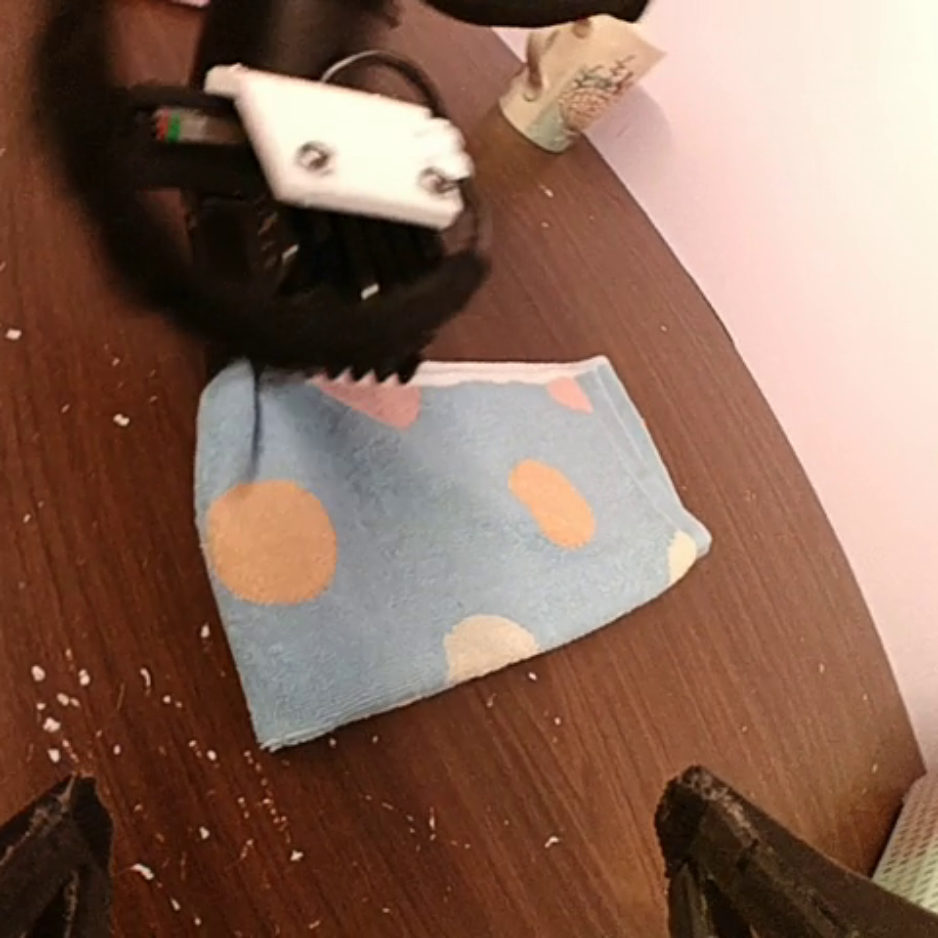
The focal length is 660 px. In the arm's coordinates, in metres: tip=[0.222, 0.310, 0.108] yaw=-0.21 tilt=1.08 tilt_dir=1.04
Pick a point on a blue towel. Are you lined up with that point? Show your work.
Blue towel: at (409, 538)
Spot straight below the gripper: (207, 827)
Offset right in the picture ≈ 0.067 m
Offset up in the picture ≈ 0.108 m
Picture right, in the arm's axes = (cos(yaw), sin(yaw)) = (cos(-0.21), sin(-0.21)) = (0.978, -0.208)
Picture up, in the arm's axes = (-sin(yaw), cos(yaw)) = (0.208, 0.978)
Move = offset right × picture right + offset up × picture up = 0.067 × (0.978, -0.208) + 0.108 × (0.208, 0.978) = (0.088, 0.092) m
Target = tip + move = (0.222, 0.310) + (0.088, 0.092) = (0.310, 0.402) m
Distance to move = √(0.088² + 0.092²) = 0.127 m
Lined up (within 0.02 m)? 0.127 ≥ 0.02, so no
